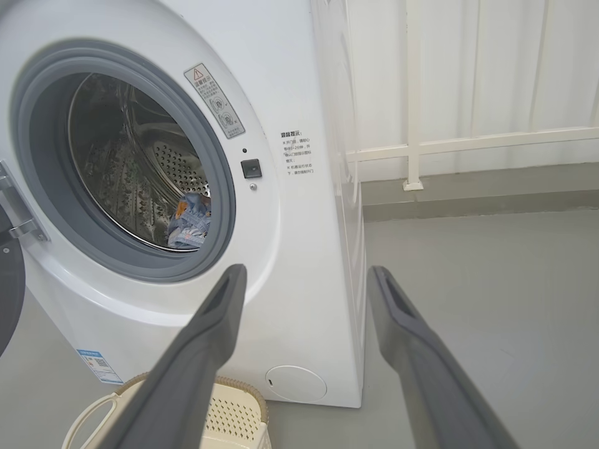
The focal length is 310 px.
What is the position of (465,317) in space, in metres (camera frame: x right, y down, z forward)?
(0.373, 0.209, 0.677)

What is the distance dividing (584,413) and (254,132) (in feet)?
2.155

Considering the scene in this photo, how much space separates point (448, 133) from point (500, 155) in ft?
0.751

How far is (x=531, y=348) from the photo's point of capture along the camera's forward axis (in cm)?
57.7

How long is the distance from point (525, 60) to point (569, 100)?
204 mm

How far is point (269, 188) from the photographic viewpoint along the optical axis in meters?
0.367

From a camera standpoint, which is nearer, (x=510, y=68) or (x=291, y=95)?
(x=291, y=95)

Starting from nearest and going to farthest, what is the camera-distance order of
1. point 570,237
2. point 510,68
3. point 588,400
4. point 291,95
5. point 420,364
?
1. point 420,364
2. point 291,95
3. point 588,400
4. point 570,237
5. point 510,68

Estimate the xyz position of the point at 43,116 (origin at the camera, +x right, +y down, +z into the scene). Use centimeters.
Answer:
(-34.7, -14.6, 41.1)

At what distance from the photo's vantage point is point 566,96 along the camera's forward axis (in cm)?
101.7

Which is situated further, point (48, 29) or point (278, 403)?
point (278, 403)

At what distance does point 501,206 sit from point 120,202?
114.4 centimetres

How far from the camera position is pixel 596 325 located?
59.4 centimetres

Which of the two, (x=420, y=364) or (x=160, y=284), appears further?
(x=160, y=284)

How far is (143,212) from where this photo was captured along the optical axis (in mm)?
718

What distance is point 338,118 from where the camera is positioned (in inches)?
14.91

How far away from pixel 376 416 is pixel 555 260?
65.7 cm

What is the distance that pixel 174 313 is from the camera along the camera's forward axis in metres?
0.505

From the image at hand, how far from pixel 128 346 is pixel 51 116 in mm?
402

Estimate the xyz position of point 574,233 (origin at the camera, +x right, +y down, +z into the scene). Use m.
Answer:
(0.805, 0.025, 0.886)

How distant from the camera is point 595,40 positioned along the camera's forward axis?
0.934 meters

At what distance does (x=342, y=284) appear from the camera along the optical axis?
38.9 cm

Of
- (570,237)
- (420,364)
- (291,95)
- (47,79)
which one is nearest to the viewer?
(420,364)
